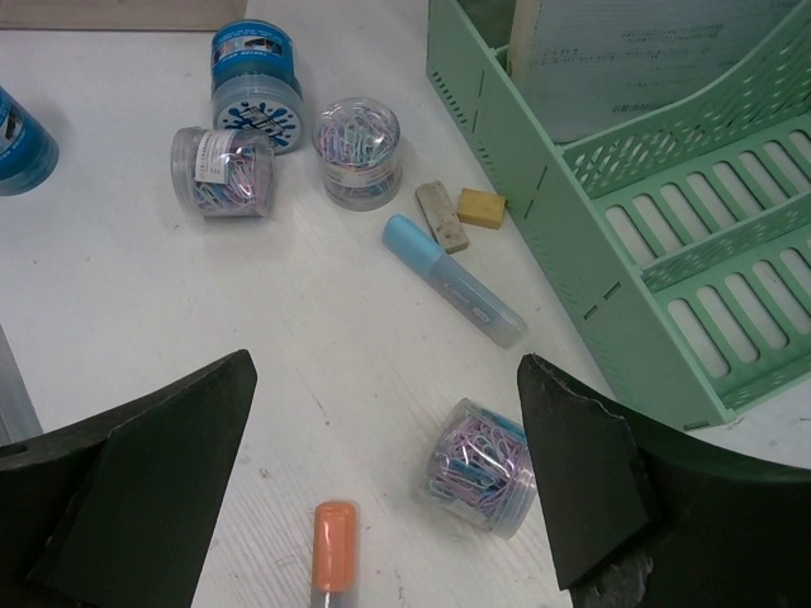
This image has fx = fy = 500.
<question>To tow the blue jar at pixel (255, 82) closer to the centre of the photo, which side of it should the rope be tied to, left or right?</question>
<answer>right</answer>
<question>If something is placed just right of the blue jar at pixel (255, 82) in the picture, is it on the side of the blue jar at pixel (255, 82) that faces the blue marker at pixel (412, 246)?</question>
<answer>yes</answer>
